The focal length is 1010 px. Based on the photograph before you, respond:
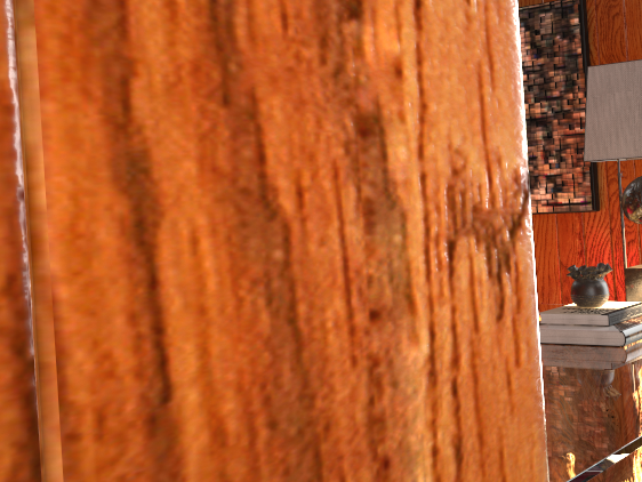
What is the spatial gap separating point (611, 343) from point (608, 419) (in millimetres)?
755

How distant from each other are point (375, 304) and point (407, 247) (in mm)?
17

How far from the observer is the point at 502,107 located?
252mm

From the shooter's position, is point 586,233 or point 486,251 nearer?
point 486,251

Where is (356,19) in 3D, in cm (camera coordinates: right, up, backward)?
(1, 5, -21)

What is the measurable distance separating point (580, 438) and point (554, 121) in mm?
2663

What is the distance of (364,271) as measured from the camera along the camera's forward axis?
0.67 feet

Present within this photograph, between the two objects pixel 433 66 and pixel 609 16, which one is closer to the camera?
pixel 433 66

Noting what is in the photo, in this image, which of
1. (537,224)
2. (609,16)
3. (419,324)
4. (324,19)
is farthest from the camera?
(537,224)

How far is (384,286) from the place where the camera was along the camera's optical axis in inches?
8.3

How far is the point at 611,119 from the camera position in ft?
9.24

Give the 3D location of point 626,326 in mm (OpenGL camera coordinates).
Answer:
(755, -210, -2477)

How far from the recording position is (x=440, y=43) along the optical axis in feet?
0.75

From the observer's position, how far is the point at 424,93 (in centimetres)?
22

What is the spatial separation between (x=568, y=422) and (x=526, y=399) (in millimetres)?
1525

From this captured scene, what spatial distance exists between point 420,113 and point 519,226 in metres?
0.05

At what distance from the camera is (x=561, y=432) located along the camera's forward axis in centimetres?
165

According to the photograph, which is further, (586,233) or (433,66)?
(586,233)

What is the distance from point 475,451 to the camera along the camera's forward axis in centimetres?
24

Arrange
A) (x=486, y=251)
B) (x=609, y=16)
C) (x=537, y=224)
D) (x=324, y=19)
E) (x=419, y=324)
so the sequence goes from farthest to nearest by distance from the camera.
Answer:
(x=537, y=224)
(x=609, y=16)
(x=486, y=251)
(x=419, y=324)
(x=324, y=19)

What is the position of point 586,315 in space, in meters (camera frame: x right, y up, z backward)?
(0.67, -0.19, -2.53)

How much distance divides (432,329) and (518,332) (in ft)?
0.13

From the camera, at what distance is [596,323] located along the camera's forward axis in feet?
8.23
